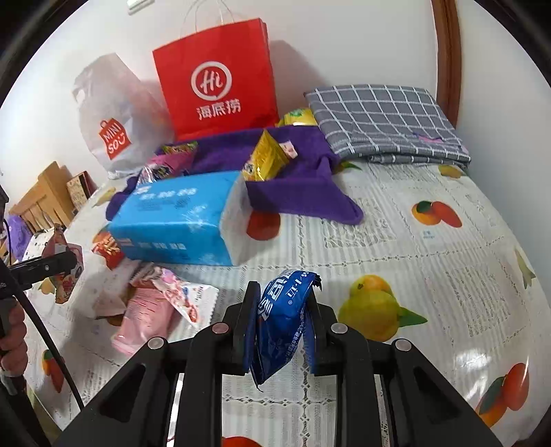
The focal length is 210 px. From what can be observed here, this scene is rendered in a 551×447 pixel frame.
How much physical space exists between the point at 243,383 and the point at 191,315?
0.215 feet

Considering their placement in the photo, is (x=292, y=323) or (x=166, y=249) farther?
(x=166, y=249)

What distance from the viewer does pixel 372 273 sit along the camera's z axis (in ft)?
0.59

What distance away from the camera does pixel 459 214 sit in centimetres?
21.5

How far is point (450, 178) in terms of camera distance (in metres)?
0.28

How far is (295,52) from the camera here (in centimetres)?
36.4

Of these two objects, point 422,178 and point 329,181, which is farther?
point 422,178

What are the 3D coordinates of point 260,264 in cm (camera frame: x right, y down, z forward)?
(-1.9, 2.9, 20.1)

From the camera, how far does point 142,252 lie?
8.09 inches

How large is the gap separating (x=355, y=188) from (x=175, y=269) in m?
0.24

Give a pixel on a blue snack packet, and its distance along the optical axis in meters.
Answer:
(282, 320), 0.089 meters

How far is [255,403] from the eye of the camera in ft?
0.36

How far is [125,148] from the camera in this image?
36.8cm

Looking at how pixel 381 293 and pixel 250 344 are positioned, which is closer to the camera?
pixel 250 344

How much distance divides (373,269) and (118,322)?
0.26 metres

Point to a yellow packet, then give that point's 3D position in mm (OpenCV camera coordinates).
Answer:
(264, 158), at (-20, -101, 270)

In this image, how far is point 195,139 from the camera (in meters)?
0.40

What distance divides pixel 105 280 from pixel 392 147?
467 mm

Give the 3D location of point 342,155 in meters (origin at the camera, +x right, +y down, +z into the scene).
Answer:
(0.097, -0.122, 0.303)
